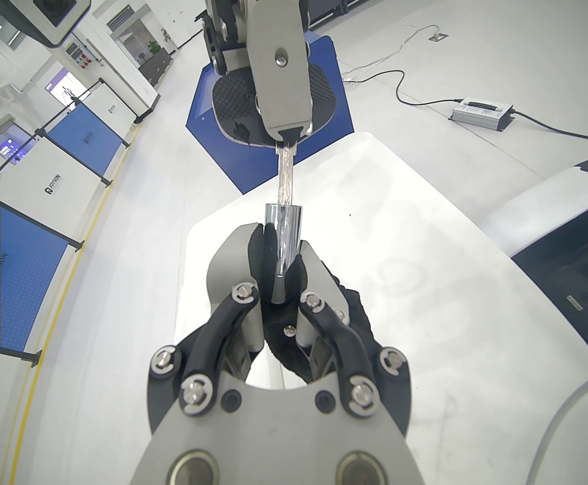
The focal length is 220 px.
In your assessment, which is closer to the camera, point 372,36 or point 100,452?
point 100,452

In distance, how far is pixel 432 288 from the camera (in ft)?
1.038

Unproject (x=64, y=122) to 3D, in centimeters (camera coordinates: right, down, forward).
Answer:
(-358.4, -204.1, 330.5)

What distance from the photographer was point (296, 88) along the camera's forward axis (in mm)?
89

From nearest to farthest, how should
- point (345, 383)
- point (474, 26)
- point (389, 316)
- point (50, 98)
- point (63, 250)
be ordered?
point (345, 383)
point (389, 316)
point (474, 26)
point (63, 250)
point (50, 98)

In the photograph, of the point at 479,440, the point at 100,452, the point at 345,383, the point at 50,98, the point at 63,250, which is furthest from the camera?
the point at 50,98

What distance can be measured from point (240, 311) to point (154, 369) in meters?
0.033

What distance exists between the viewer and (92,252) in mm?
2545

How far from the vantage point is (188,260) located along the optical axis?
615mm

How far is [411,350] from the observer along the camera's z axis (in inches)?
11.39

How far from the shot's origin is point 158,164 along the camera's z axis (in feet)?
10.023

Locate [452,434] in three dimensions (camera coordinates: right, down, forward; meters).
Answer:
(0.194, 0.213, 0.226)

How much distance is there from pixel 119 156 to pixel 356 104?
4.762 metres

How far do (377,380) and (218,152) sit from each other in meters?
0.679

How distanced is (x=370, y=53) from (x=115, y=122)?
517.3 centimetres

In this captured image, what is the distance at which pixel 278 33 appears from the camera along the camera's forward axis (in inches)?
3.16

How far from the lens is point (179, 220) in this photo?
6.530 feet

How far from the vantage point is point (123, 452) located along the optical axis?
1.050 m

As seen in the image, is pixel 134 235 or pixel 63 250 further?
pixel 63 250

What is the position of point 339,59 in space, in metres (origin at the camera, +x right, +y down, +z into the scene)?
(0.629, -2.029, 2.287)

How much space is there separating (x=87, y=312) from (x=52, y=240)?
144.1cm

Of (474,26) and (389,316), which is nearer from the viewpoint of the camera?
(389,316)

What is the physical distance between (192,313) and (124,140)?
5.955 metres
